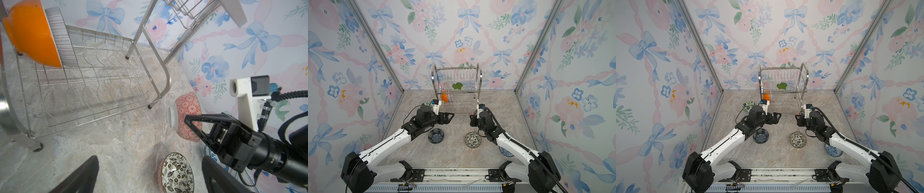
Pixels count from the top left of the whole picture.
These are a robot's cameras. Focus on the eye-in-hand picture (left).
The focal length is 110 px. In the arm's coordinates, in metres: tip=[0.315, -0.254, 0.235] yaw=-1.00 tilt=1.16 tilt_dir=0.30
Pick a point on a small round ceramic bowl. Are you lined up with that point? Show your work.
Small round ceramic bowl: at (188, 107)
Where the gripper would land if it went straight down: (100, 174)
Gap right in the image ≈ 0.119 m
Gap up in the image ≈ 0.108 m
Image right, in the arm's axes = (cos(yaw), sin(yaw)) = (cos(-1.00), sin(-1.00)) = (0.540, -0.841)
Image up, in the arm's axes = (-sin(yaw), cos(yaw)) = (0.841, 0.540)
Move = gap right · image right + gap up · image up = 0.119 · (0.540, -0.841) + 0.108 · (0.841, 0.540) = (0.155, -0.042) m
Target = tip + move = (0.315, -0.254) + (0.155, -0.042) = (0.470, -0.296) m
Length of the move = √(0.155² + (-0.042)²) = 0.161 m
Lined up (within 0.02 m)? 0.161 ≥ 0.02, so no
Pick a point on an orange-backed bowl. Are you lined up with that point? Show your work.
Orange-backed bowl: at (31, 33)
Where the gripper would land if it went straight down: (100, 174)
Gap right in the image ≈ -0.179 m
Gap up in the image ≈ 0.175 m
Image right, in the arm's axes = (cos(yaw), sin(yaw)) = (cos(-1.00), sin(-1.00)) = (0.540, -0.841)
Image up, in the arm's axes = (-sin(yaw), cos(yaw)) = (0.841, 0.540)
Move = gap right · image right + gap up · image up = -0.179 · (0.540, -0.841) + 0.175 · (0.841, 0.540) = (0.051, 0.245) m
Target = tip + move = (0.315, -0.254) + (0.051, 0.245) = (0.366, -0.009) m
Length of the move = √(0.051² + 0.245²) = 0.250 m
Lined up (within 0.02 m)? 0.250 ≥ 0.02, so no
